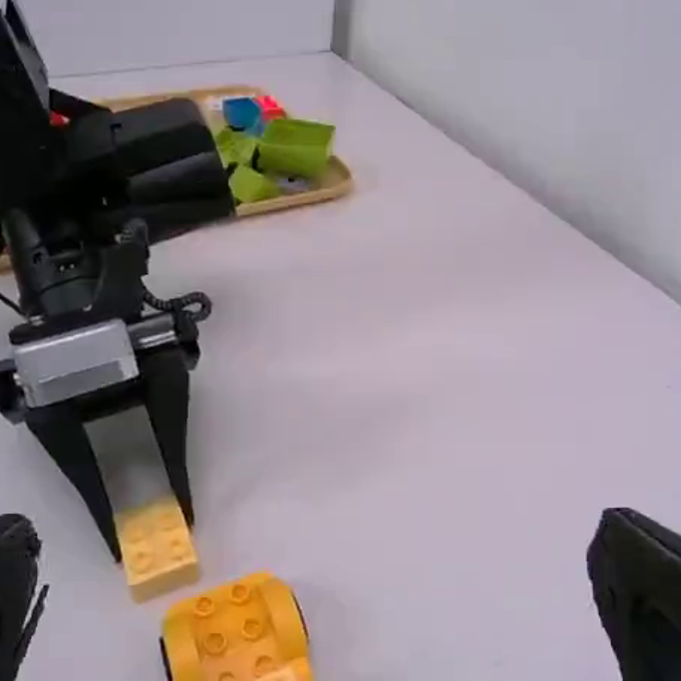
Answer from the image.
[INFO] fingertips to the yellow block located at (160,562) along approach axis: 0.128 meters
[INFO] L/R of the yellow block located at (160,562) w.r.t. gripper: left
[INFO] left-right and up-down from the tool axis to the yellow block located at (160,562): left 0.073 meters, down 0.144 meters
